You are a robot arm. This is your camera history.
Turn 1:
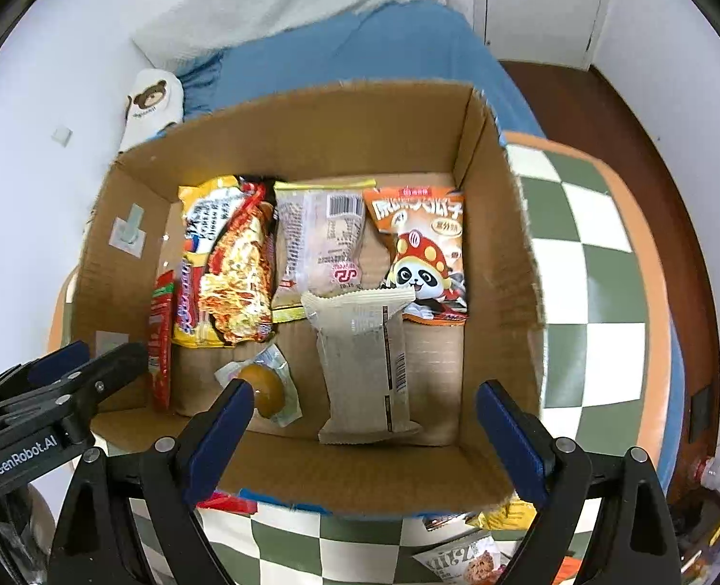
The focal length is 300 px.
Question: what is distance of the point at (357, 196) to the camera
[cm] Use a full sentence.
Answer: In camera coordinates, the point at (357, 196) has a depth of 23.3 centimetres.

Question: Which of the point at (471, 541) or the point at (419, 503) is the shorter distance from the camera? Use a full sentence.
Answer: When the point at (471, 541) and the point at (419, 503) are compared by distance to the camera, the closer is the point at (419, 503).

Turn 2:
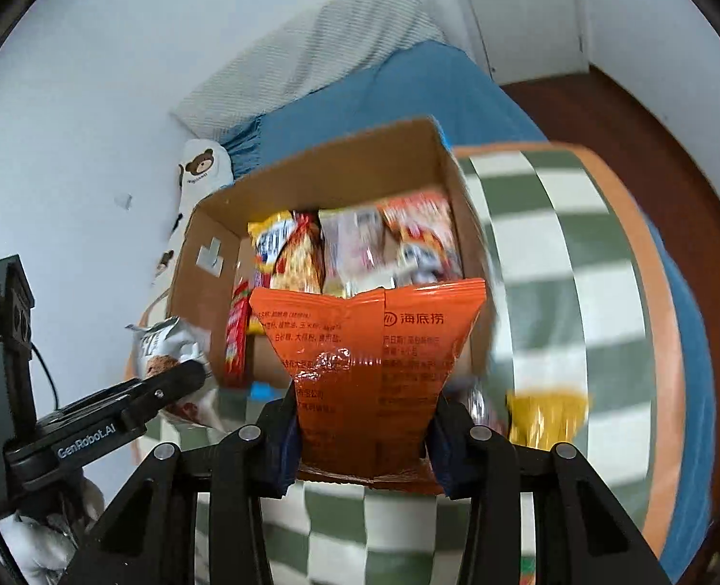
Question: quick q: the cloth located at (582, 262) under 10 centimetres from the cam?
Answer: No.

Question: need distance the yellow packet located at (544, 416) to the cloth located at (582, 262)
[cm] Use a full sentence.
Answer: distance from the yellow packet located at (544, 416) to the cloth located at (582, 262) is roughly 16.3 centimetres

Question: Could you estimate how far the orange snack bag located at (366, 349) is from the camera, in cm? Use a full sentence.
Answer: The camera sees the orange snack bag located at (366, 349) at a depth of 8.3 centimetres.

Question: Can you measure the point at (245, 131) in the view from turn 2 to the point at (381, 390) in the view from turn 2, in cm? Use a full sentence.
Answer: The distance of the point at (245, 131) in the view from turn 2 from the point at (381, 390) in the view from turn 2 is about 179.8 centimetres.

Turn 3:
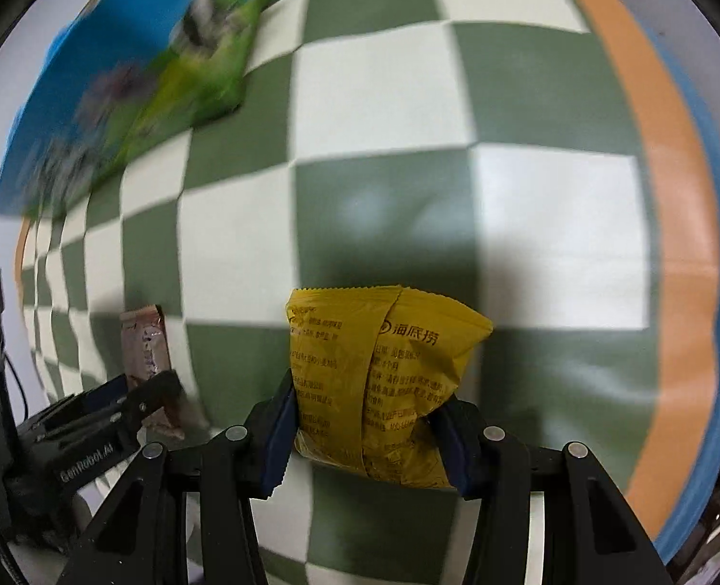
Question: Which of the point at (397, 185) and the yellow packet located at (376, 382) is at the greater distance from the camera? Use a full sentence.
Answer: When the point at (397, 185) and the yellow packet located at (376, 382) are compared by camera distance, the farther is the point at (397, 185).

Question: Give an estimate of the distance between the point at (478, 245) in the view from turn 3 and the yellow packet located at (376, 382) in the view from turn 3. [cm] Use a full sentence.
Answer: The point at (478, 245) in the view from turn 3 and the yellow packet located at (376, 382) in the view from turn 3 sit about 6.1 centimetres from each other.

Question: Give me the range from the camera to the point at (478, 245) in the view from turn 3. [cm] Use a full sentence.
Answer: The z-distance from the camera to the point at (478, 245) in the view from turn 3 is 10.0 centimetres.

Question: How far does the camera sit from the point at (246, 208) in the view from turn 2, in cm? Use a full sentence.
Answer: The range from the camera to the point at (246, 208) in the view from turn 2 is 38.3 centimetres.

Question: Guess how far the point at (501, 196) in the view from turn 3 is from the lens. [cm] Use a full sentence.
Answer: The distance between the lens and the point at (501, 196) in the view from turn 3 is 9.6 centimetres.

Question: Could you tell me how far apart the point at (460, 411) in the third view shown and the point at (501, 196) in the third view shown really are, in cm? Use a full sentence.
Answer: In the real scene, the point at (460, 411) in the third view shown and the point at (501, 196) in the third view shown are separated by 7.7 centimetres, point to point.

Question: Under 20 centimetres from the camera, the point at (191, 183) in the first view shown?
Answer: No.

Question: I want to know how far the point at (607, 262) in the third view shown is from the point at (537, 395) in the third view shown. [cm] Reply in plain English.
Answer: Straight-line distance, the point at (607, 262) in the third view shown to the point at (537, 395) in the third view shown: 5.9 centimetres.

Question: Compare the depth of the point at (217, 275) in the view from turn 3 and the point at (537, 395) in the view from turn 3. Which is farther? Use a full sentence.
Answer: Checking the point at (217, 275) in the view from turn 3 against the point at (537, 395) in the view from turn 3, the farther from the camera turns out to be the point at (217, 275) in the view from turn 3.

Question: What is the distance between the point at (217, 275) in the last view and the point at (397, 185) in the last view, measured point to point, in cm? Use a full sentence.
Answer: The distance separating the point at (217, 275) in the last view and the point at (397, 185) in the last view is roughly 9.7 centimetres.

